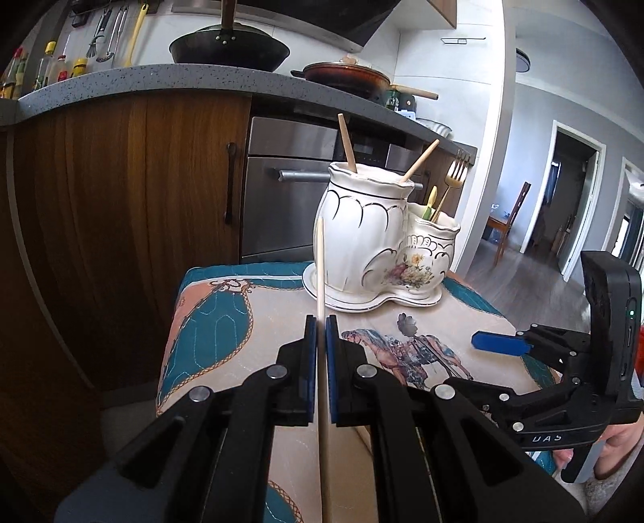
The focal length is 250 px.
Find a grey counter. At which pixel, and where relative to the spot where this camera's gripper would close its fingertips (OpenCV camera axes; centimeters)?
(160, 81), offset (-23.0, -30.2, 9.9)

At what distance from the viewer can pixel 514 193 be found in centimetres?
253.3

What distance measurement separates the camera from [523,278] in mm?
1875

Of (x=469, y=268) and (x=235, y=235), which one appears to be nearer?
(x=235, y=235)

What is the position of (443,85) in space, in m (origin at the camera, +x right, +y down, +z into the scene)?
(0.642, -0.915, 0.907)

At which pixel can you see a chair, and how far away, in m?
(511, 217), 1.756 m

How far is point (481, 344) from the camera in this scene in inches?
7.47

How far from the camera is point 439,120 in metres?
1.000

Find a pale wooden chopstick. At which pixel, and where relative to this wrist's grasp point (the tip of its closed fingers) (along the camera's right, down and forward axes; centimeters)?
(320,262), offset (0.2, -3.6, 1.9)

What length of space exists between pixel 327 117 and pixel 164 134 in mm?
425

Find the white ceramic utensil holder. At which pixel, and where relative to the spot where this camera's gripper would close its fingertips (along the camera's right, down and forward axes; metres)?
(362, 233), offset (0.038, -0.061, 0.081)

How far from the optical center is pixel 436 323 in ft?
0.909

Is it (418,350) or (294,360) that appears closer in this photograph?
(294,360)

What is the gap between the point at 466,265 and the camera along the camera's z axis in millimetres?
1233

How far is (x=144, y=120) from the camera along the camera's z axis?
0.266m

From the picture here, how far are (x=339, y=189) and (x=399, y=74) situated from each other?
56.40 inches

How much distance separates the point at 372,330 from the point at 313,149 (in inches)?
15.51

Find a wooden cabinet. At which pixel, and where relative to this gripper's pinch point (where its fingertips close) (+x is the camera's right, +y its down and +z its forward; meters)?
(120, 193), offset (-0.324, -0.150, 0.167)

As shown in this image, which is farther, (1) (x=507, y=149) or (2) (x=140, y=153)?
(1) (x=507, y=149)

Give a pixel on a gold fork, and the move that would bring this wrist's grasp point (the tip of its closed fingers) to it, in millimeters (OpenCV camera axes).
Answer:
(457, 171), offset (194, -164, 160)

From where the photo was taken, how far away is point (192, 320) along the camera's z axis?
8.49 inches

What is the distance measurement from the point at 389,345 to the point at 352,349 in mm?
166

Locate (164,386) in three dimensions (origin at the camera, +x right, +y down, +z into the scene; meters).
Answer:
(-0.122, 0.097, 0.152)
